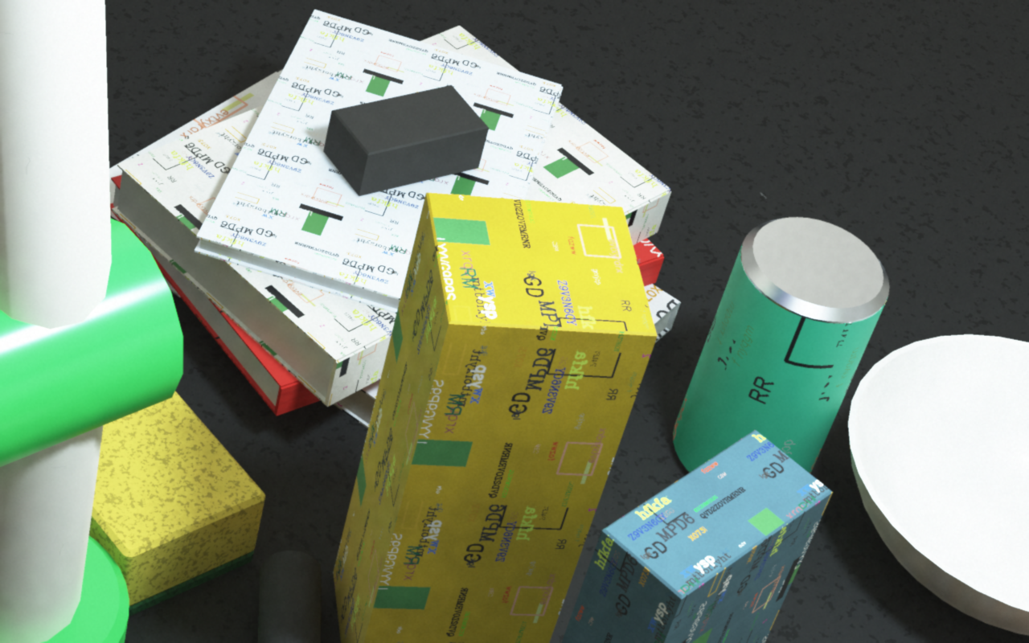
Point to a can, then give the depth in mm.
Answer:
(783, 341), 956 mm

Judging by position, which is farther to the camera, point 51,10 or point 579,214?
point 579,214

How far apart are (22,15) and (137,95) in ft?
1.563

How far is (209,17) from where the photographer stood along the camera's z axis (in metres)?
1.209

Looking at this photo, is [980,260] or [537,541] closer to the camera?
[537,541]

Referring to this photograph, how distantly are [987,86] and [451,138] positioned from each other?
1.429ft

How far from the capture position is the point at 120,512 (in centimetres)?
88.8

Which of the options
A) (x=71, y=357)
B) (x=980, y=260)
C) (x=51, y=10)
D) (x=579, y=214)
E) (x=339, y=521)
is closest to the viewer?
(x=51, y=10)

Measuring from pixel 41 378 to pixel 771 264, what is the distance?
1.142 feet

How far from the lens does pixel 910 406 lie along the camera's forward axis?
3.461 ft

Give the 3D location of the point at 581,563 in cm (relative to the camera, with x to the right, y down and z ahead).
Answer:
(2.9, 10.5, 97.7)

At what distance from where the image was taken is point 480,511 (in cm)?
82.5

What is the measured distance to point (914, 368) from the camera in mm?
1052

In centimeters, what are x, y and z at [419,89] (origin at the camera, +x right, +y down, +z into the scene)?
(-4.5, -11.1, 107.9)

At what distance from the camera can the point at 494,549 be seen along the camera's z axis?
2.760 ft

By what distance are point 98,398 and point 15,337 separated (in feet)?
0.126

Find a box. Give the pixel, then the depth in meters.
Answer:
(493, 421), 0.793 meters

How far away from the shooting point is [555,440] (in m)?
0.805

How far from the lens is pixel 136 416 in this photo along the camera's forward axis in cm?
92.8
